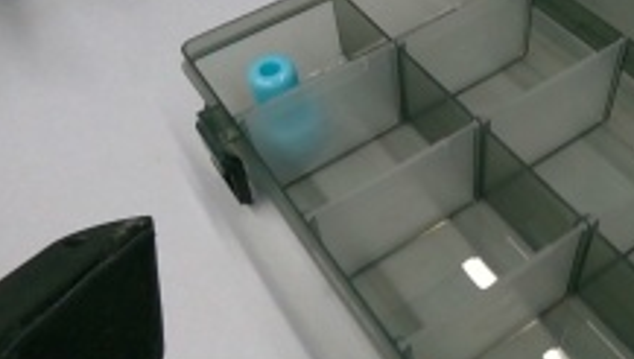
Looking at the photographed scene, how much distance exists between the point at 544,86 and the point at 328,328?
4.19 inches

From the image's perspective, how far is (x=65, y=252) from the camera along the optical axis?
0.08 metres

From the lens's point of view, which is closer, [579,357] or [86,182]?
[579,357]

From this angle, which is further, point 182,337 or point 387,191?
point 182,337

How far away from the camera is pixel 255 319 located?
0.22 m

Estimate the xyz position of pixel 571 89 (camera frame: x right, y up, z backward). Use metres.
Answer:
(0.087, 0.031, -0.209)

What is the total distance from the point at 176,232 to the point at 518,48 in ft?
0.51

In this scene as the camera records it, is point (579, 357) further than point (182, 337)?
No

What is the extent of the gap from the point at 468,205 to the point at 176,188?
11.5 centimetres

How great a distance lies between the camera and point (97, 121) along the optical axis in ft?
0.96

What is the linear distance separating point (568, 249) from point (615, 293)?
20mm

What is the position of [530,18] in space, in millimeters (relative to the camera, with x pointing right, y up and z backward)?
(87, 66, -251)

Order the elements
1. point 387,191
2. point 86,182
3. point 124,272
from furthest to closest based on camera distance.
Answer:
point 86,182 → point 387,191 → point 124,272

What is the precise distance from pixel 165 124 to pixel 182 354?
0.11 metres

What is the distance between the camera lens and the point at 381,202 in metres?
0.20

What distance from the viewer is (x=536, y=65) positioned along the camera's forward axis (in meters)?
0.26

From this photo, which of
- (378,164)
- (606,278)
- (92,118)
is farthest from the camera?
(92,118)

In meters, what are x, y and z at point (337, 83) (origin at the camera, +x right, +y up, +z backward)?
(0.008, 0.034, -0.224)

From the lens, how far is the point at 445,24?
0.760 ft

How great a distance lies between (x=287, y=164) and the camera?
0.24 meters

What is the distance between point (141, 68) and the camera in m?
0.31

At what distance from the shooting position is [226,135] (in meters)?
0.22

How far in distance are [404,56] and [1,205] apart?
0.17 metres
